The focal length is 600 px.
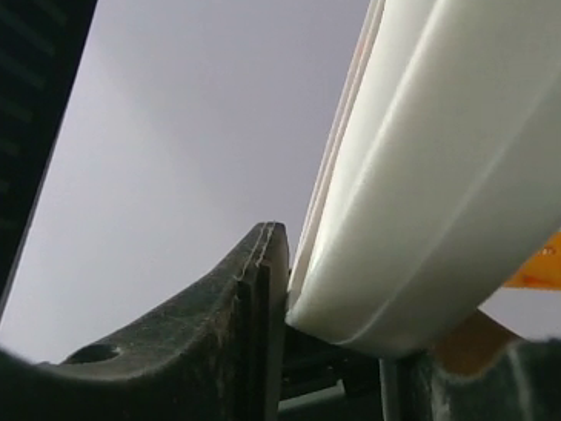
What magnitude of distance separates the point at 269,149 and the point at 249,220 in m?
0.092

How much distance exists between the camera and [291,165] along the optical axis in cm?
75.9

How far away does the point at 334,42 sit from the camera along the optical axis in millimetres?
766

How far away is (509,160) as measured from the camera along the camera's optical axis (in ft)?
0.219

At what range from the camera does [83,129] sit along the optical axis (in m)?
0.822

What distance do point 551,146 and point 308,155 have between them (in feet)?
2.282

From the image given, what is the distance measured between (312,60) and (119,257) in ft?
1.146

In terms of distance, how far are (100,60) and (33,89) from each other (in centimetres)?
195.8

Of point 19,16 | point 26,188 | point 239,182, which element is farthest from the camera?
point 26,188

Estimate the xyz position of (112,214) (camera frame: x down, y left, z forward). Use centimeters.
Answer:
(0.3, 21.1, 79.9)

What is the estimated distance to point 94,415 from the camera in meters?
0.049

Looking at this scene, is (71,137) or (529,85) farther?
(71,137)

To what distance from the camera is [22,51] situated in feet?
8.157

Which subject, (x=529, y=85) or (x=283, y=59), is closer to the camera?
(x=529, y=85)

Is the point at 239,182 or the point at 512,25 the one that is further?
the point at 239,182

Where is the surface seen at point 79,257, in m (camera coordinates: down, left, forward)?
(0.057, 0.252, 0.800)

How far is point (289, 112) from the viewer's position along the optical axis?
2.518ft

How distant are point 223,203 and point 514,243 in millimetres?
703

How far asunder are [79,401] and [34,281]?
0.820 meters

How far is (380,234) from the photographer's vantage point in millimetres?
79

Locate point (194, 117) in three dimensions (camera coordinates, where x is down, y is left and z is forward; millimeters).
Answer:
(-122, 110, 792)

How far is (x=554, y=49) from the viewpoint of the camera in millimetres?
56

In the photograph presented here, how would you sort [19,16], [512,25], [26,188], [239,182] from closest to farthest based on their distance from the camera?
[512,25]
[239,182]
[19,16]
[26,188]
